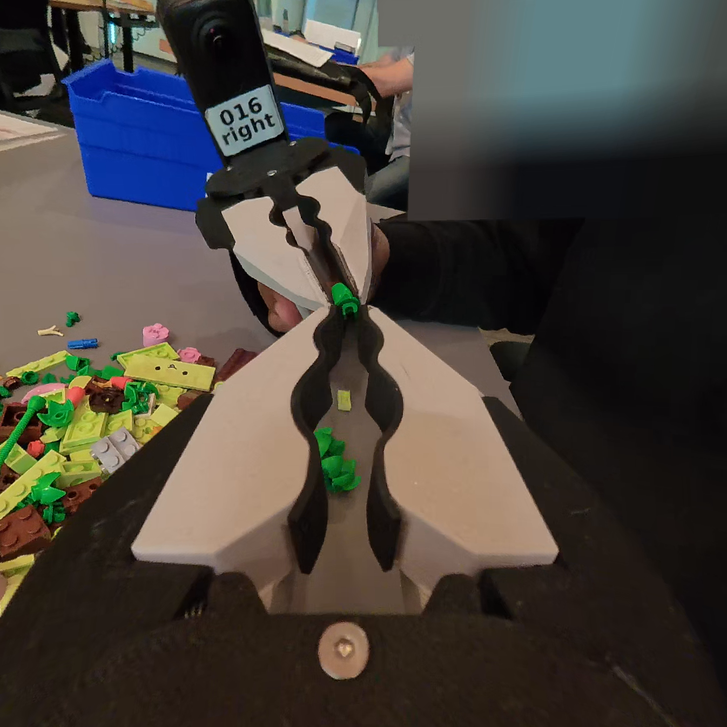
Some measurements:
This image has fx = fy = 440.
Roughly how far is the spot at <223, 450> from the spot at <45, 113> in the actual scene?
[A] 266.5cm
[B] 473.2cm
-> [A]
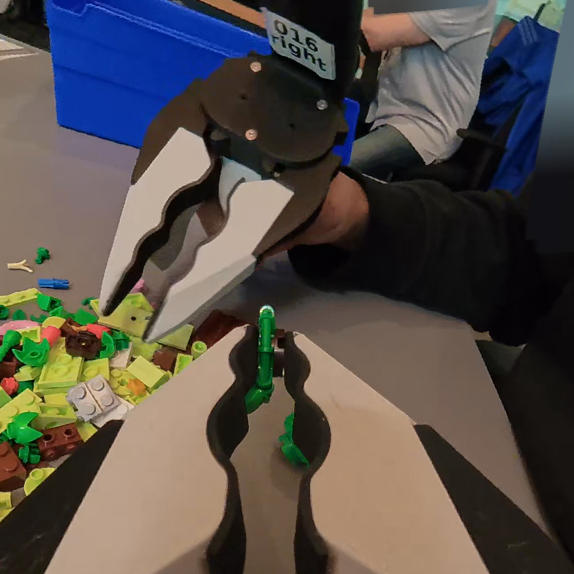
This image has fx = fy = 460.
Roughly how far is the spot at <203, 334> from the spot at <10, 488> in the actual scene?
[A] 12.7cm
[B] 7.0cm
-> [A]
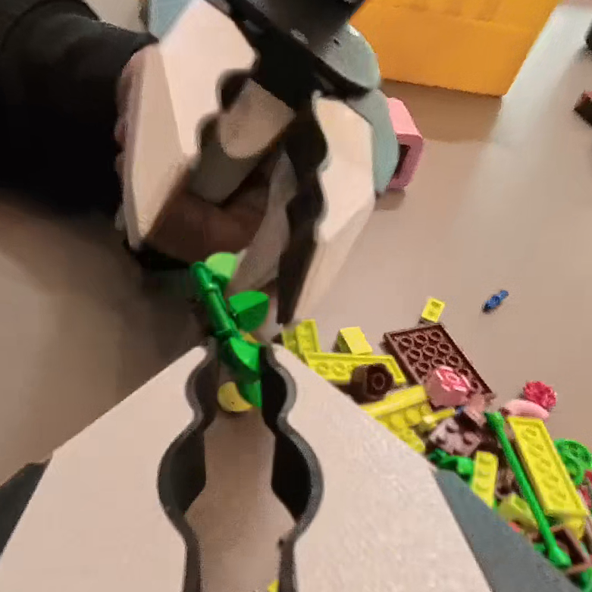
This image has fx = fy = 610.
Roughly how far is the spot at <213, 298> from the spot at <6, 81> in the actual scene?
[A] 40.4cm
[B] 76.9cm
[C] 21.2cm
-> [C]
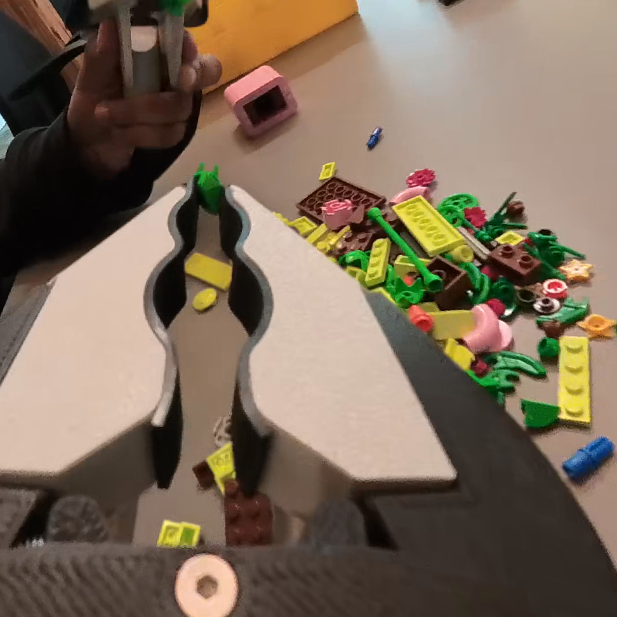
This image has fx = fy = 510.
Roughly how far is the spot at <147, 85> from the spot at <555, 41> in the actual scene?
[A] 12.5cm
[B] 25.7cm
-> [B]
